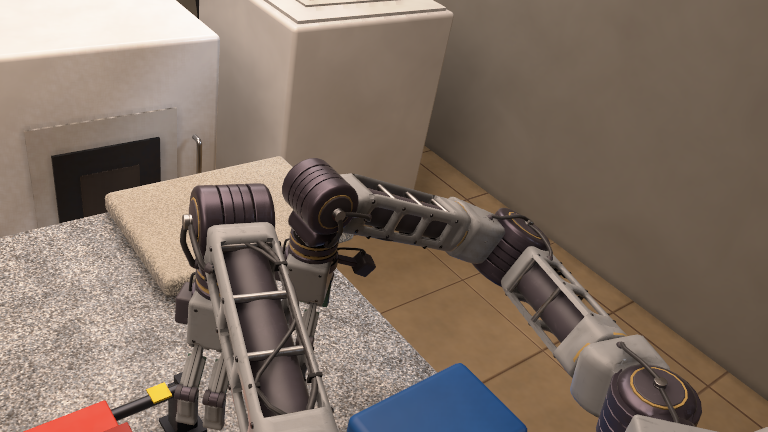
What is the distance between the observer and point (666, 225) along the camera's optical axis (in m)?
2.737

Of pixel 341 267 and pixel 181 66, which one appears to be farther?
pixel 341 267

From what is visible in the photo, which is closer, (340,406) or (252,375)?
(252,375)

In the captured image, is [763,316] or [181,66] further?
[763,316]

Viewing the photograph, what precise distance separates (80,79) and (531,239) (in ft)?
4.712

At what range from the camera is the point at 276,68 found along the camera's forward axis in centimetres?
242.4

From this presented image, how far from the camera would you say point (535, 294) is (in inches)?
40.34

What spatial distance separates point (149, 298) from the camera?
141.6cm

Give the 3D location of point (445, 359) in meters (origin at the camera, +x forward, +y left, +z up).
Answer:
(2.478, -0.221, -0.516)

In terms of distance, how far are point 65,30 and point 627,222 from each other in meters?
2.200

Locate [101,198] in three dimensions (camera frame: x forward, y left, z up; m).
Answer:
(2.146, 0.880, 0.054)

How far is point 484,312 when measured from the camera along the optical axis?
2.724m

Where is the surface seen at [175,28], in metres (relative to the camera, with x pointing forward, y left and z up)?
(2.102, 0.636, 0.572)

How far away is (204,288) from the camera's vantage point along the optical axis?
71.2 cm

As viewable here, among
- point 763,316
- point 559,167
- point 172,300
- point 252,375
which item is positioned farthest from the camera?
point 559,167

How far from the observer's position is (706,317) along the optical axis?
2.696 m

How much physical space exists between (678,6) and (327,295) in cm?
206.0

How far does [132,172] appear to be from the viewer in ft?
7.098

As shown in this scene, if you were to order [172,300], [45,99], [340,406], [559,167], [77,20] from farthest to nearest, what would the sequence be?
[559,167] > [77,20] > [45,99] > [172,300] > [340,406]

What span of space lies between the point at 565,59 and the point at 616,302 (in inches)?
41.43

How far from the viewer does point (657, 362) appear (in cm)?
88.6

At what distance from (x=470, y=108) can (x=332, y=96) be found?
1.099 meters

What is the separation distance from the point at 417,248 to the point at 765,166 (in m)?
1.360
